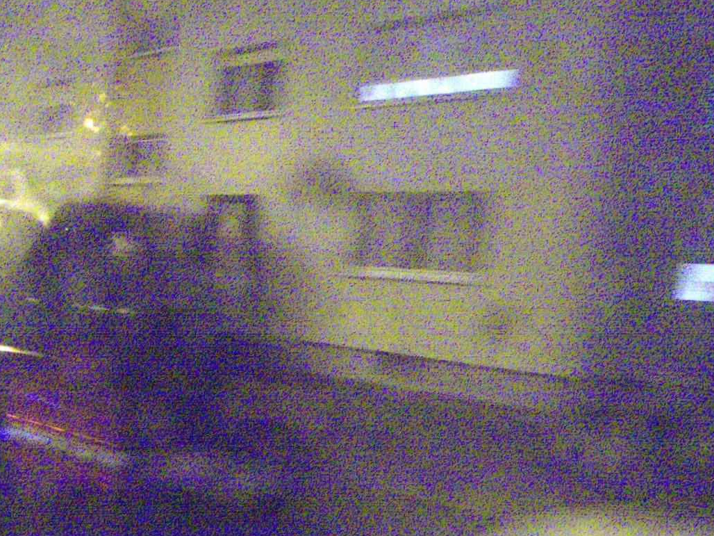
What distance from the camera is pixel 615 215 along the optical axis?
11.3m

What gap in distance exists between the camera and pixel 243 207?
1405 cm

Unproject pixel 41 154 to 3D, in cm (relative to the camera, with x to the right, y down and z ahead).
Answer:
(-786, -269, 1696)

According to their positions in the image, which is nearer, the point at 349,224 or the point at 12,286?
the point at 12,286

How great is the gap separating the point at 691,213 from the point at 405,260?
463 cm

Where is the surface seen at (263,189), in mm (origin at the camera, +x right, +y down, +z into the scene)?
(-1754, -1396, 12914)

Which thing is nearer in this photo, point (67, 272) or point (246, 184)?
point (67, 272)

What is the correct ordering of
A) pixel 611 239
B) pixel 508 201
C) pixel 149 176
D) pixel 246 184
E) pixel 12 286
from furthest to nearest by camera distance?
1. pixel 149 176
2. pixel 246 184
3. pixel 611 239
4. pixel 508 201
5. pixel 12 286

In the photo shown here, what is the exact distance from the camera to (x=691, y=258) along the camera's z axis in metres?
11.5

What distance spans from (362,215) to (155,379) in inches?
396

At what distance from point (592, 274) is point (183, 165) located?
27.0 ft

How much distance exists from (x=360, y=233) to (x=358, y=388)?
3112 mm

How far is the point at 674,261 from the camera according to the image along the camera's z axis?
11551 millimetres

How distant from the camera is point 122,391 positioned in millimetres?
2312

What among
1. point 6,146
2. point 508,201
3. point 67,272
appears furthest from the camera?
point 6,146

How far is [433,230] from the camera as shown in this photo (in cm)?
1185

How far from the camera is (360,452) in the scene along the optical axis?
6.98m

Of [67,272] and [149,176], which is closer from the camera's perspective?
[67,272]

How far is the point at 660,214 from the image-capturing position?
11.8m

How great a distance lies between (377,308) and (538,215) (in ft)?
9.58

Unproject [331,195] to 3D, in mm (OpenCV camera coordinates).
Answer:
(-463, -1193, 12125)

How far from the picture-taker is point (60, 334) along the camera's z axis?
230cm

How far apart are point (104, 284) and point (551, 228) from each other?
8.50 meters
